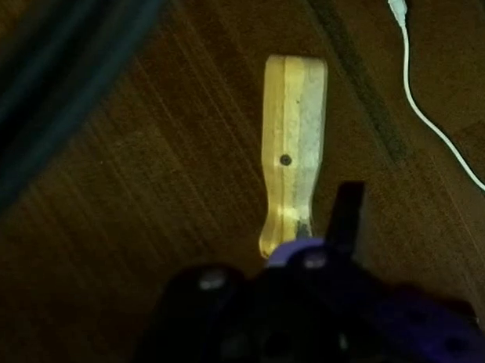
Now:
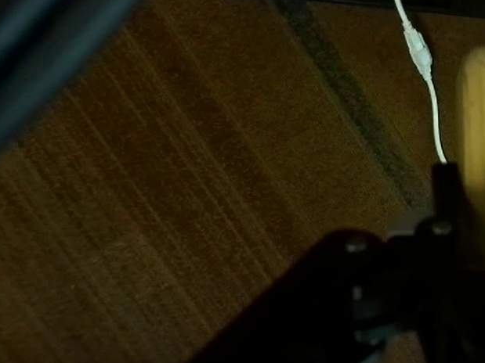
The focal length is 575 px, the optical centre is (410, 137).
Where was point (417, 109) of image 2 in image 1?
[391, 49]
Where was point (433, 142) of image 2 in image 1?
[402, 79]
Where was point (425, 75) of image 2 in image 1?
[400, 21]
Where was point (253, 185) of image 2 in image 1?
[249, 98]
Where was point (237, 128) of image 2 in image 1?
[238, 50]
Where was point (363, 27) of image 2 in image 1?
out of view
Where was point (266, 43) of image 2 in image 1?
out of view
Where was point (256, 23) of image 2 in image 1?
out of view
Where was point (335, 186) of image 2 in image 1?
hidden
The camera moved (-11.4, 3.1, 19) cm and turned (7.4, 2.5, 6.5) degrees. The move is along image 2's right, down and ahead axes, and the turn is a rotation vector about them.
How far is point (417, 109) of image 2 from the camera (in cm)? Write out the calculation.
In image 1: (391, 49)
Lens distortion: small
Without the rotation = (391, 49) rotated by (-7.4, -2.5, -6.5) degrees = (361, 128)
Disparity in x = 361 - 417 = -56 px
Pixels from centre = 361 - 410 = -49 px
Depth = (focal length × move right - pixels from centre × move ahead) / disparity = (575 × (-11.4) - (-49) × 19) / (-56) = (-6555 - (-931)) / (-56) = -5624 / (-56) = 100.4 cm
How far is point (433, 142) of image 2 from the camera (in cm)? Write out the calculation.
In image 1: (402, 79)
Lens distortion: small
Without the rotation = (402, 79) rotated by (-7.4, -2.5, -6.5) degrees = (375, 156)
Disparity in x = 375 - 433 = -58 px
Pixels from centre = 375 - 410 = -35 px
Depth = (focal length × move right - pixels from centre × move ahead) / disparity = (575 × (-11.4) - (-35) × 19) / (-58) = (-6555 - (-665)) / (-58) = -5890 / (-58) = 101.6 cm
